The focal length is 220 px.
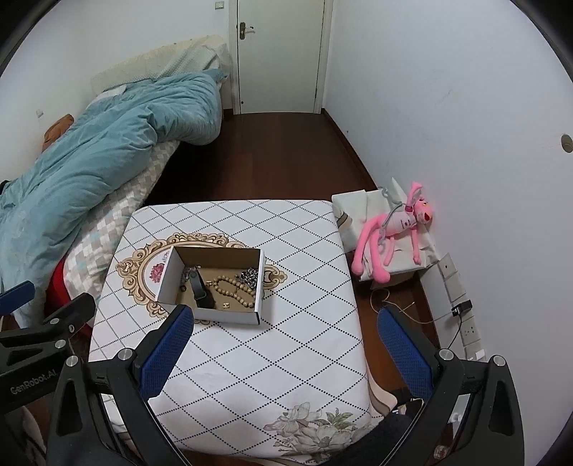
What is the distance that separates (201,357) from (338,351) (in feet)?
0.805

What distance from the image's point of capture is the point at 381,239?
32.54 inches

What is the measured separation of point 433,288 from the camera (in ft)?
2.470

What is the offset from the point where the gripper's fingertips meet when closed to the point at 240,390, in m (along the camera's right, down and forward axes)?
(-0.077, 0.211, 0.177)

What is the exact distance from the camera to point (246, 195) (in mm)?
1254

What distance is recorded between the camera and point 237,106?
6.506 feet

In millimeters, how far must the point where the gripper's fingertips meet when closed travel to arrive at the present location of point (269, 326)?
278

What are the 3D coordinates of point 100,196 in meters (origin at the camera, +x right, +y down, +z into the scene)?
(-0.534, -0.136, 0.461)

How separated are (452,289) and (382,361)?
392 mm

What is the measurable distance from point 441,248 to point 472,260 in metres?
0.171

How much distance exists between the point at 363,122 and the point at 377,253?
3.235ft

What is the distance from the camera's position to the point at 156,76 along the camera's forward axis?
1.389 meters

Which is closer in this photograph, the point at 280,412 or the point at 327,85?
the point at 280,412

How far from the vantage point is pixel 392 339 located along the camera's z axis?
0.090 metres

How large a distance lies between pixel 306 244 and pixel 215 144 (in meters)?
1.511

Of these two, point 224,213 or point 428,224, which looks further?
point 428,224

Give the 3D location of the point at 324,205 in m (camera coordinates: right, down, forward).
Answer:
(0.105, -0.101, 0.575)

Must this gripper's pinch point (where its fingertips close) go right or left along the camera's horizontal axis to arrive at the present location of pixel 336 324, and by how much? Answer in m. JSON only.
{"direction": "right", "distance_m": 0.095}

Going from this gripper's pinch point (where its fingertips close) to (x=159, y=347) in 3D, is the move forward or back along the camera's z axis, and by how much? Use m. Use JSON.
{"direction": "back", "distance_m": 0.057}

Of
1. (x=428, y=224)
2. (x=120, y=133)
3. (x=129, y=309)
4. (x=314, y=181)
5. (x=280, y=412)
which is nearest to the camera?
(x=280, y=412)

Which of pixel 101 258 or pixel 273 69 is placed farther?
pixel 273 69

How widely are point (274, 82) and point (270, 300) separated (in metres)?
2.207

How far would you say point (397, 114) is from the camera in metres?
0.847

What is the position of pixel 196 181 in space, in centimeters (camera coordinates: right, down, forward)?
(-57.9, -40.0, 132.0)

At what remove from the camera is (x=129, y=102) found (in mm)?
863

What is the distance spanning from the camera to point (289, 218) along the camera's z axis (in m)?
0.541

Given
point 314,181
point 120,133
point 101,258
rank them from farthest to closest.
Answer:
1. point 314,181
2. point 120,133
3. point 101,258
